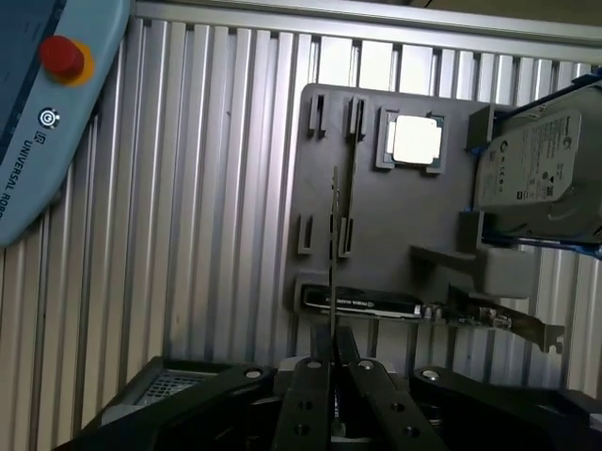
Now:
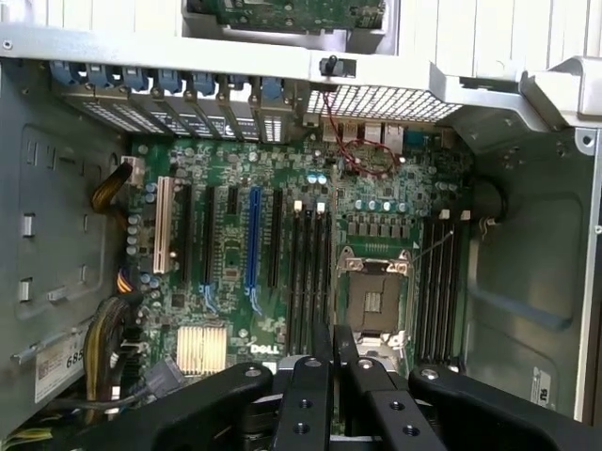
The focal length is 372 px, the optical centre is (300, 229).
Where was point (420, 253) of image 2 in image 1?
out of view
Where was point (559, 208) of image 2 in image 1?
out of view
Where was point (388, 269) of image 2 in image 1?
out of view
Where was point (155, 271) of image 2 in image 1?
out of view
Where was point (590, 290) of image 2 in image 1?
out of view
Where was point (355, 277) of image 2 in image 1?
out of view
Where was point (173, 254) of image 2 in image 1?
out of view
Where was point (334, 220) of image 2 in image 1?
out of view
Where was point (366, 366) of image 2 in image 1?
on the gripper
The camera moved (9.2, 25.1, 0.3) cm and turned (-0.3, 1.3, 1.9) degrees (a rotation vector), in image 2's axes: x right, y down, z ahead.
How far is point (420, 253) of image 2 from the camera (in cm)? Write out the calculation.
In image 1: out of view, so can't triangulate
Depth ~ 35.5 cm
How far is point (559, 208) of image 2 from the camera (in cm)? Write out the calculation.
In image 1: out of view, so can't triangulate
Depth ~ 24.6 cm
